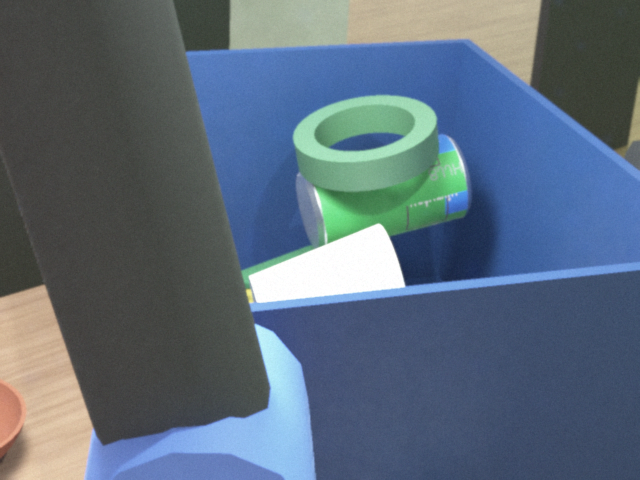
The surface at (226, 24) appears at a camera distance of 1.40 m.
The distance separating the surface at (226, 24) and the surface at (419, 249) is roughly 0.42 m.
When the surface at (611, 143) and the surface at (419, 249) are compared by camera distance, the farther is the surface at (611, 143).
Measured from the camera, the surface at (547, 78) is 3.48 m away.
